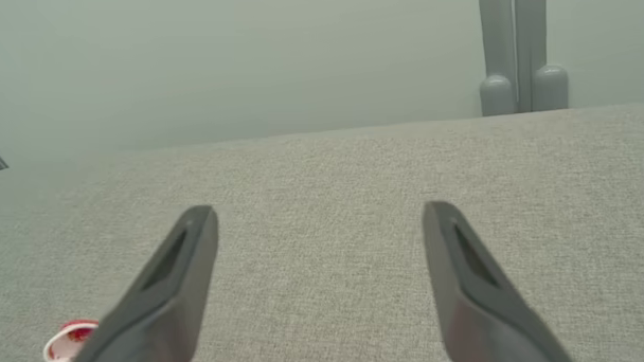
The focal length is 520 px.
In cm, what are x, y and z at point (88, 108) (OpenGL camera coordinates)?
(-40.5, 12.6, -89.1)

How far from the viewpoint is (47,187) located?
1.682ft

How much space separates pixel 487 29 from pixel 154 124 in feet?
1.794

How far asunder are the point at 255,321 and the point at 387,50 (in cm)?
48.2

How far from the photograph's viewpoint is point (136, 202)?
0.436m

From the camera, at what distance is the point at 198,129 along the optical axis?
0.858 meters

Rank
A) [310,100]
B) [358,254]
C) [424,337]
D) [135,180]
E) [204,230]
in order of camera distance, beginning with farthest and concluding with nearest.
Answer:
[310,100]
[135,180]
[358,254]
[424,337]
[204,230]

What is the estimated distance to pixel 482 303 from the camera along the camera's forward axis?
8.1cm

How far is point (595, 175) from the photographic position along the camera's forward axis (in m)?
0.321

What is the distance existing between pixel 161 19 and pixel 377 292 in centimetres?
59.7

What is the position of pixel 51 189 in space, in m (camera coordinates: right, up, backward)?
(-0.267, -0.009, -0.505)

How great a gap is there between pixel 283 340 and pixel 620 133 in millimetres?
259

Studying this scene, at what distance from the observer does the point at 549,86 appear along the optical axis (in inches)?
26.33

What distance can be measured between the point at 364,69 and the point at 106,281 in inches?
18.35

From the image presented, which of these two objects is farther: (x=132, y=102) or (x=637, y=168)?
(x=132, y=102)

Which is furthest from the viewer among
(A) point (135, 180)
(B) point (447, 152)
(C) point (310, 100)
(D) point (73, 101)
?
(D) point (73, 101)

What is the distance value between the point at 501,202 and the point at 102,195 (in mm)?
338

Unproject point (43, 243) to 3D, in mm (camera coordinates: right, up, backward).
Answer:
(-230, -52, -424)

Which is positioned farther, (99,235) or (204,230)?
(99,235)

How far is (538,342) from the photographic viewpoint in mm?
75

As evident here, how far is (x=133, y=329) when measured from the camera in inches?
2.94

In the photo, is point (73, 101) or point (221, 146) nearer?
point (221, 146)

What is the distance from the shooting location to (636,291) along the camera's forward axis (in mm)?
251
